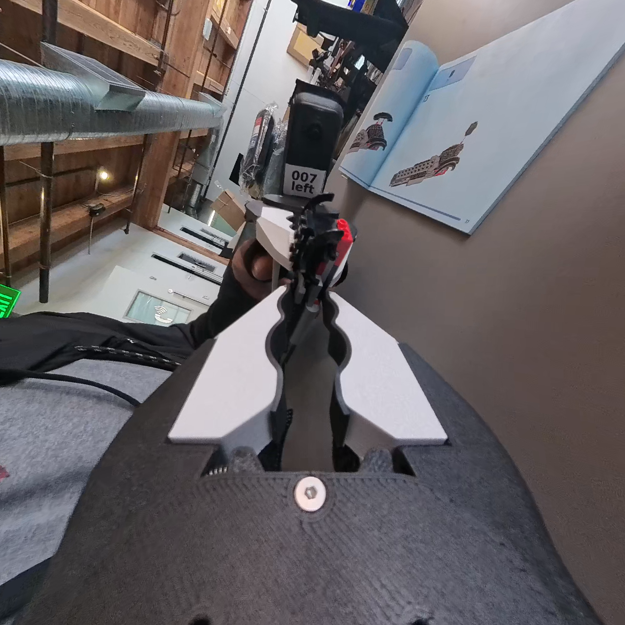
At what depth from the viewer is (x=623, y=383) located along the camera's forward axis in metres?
0.077

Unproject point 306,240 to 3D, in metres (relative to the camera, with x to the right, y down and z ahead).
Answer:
(-0.002, -0.034, 0.124)

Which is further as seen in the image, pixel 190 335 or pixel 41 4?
pixel 41 4

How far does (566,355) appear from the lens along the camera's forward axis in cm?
9.2

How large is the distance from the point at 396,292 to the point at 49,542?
0.918 ft

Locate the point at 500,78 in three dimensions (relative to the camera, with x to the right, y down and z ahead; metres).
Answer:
(0.126, -0.156, 0.176)

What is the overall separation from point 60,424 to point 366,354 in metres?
0.276

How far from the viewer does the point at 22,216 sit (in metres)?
3.357

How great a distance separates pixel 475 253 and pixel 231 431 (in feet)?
0.483

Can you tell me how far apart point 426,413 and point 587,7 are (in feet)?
0.736

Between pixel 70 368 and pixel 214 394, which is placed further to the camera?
pixel 70 368

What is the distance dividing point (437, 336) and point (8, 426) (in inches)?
12.62

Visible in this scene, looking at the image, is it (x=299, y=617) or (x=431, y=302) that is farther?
(x=431, y=302)

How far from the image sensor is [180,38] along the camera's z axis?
4208 millimetres

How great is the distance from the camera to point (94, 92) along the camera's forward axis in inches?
90.40

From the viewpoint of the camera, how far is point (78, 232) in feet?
14.741

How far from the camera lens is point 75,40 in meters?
2.998

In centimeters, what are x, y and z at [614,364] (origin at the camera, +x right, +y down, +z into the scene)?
(9.3, 1.6, 8.1)

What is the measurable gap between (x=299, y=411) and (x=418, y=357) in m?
0.194

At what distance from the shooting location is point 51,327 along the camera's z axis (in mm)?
301

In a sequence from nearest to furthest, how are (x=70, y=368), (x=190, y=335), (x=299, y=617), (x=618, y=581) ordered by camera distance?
(x=299, y=617) < (x=618, y=581) < (x=70, y=368) < (x=190, y=335)

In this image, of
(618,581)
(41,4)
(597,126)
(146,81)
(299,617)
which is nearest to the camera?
(299,617)

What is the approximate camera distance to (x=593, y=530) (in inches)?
2.85
